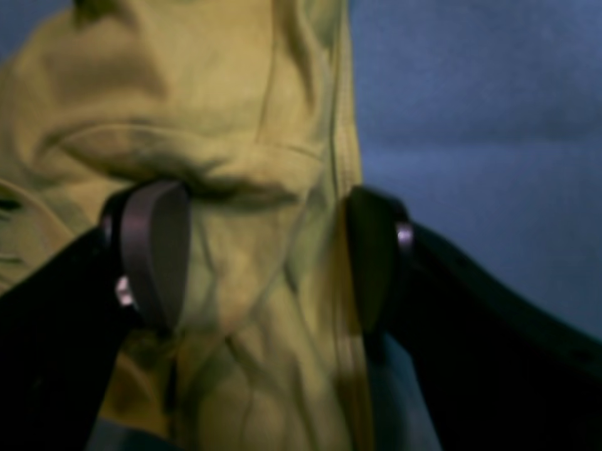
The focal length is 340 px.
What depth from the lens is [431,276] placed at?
0.075 metres

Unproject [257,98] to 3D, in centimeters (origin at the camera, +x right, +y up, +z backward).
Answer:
(-1.3, 3.9, -10.3)

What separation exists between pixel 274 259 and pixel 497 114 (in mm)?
75

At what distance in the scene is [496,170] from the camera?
10.4cm

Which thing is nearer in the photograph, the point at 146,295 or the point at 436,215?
the point at 146,295

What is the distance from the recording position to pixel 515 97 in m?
0.102

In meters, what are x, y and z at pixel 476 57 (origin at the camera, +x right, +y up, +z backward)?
(0.050, 0.048, -0.104)

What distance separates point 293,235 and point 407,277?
3.5 cm

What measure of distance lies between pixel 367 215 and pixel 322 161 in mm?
22

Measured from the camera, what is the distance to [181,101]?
0.101 m

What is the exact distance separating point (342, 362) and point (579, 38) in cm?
10.7

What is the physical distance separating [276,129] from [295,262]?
1.55 inches

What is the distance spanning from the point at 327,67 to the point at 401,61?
0.025m

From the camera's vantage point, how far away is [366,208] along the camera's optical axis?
0.295 feet

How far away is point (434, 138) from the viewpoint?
109 millimetres

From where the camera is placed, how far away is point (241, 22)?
0.108m

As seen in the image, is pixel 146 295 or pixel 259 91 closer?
pixel 146 295

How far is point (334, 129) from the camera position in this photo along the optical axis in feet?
0.337

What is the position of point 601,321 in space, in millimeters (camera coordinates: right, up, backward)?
(78, -25, -97)

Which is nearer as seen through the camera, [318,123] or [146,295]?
[146,295]

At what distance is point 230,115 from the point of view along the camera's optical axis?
102mm
